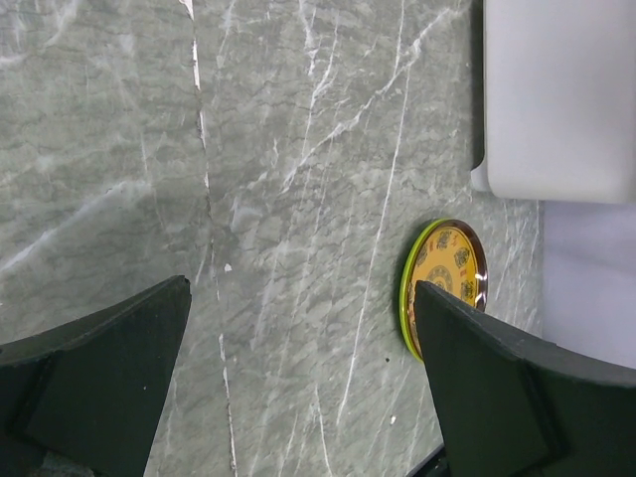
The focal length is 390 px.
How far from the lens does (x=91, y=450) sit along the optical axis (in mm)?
86

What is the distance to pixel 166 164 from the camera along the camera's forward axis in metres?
0.22

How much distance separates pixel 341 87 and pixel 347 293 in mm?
166

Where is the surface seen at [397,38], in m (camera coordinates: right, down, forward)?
(0.074, -0.185, 0.353)

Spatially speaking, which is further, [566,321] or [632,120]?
[566,321]

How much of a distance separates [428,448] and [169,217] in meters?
0.39

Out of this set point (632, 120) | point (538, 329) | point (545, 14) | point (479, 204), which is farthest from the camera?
point (538, 329)

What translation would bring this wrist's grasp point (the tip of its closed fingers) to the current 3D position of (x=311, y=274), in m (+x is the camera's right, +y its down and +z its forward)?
(0.002, 0.008, 0.148)

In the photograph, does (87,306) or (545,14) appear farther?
(545,14)

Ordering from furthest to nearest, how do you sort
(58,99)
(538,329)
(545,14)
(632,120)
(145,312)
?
(538,329) → (545,14) → (632,120) → (58,99) → (145,312)

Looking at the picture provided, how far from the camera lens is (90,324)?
0.10 metres

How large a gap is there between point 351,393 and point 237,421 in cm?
11.4

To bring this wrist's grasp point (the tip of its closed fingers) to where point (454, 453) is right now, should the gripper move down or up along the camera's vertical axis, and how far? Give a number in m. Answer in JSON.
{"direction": "down", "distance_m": 0.040}

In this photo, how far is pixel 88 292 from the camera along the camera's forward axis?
19.6 centimetres

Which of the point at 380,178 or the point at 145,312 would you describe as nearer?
the point at 145,312

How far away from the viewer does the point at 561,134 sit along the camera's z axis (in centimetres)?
36.9

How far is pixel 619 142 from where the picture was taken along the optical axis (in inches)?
13.13

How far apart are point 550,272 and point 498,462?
71.2 centimetres

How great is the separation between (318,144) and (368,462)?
0.29 meters

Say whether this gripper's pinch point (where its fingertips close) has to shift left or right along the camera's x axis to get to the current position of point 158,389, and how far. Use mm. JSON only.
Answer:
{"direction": "left", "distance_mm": 43}

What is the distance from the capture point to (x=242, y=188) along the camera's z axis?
253 millimetres

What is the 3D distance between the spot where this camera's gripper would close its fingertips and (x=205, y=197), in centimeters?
11.5

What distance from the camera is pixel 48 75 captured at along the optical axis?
0.588 feet

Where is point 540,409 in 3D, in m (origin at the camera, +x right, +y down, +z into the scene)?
(0.037, 0.028, 0.064)

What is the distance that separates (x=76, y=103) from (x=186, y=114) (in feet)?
0.18

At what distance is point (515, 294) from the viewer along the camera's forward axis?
0.57 meters

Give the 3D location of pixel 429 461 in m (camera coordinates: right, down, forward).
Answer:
(0.127, 0.247, 0.431)
